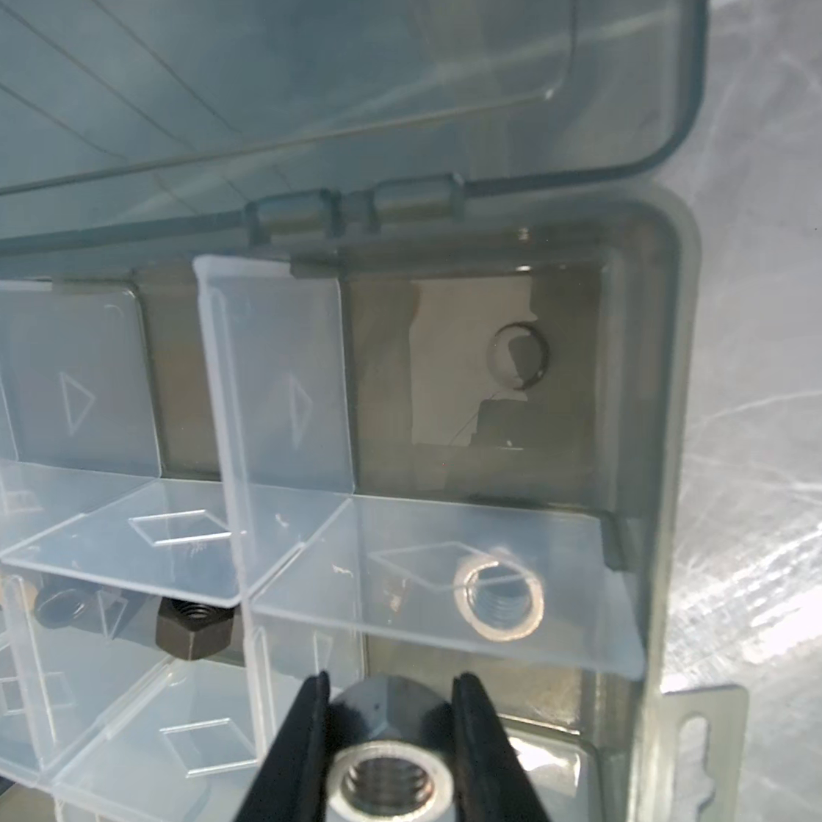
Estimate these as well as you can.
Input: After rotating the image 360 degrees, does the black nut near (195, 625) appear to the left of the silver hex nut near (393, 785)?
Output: yes
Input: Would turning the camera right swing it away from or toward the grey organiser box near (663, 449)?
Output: toward
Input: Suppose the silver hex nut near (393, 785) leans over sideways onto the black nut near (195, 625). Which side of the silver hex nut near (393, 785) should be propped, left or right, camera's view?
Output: left
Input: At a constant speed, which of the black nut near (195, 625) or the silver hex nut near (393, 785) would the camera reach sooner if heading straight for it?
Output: the silver hex nut
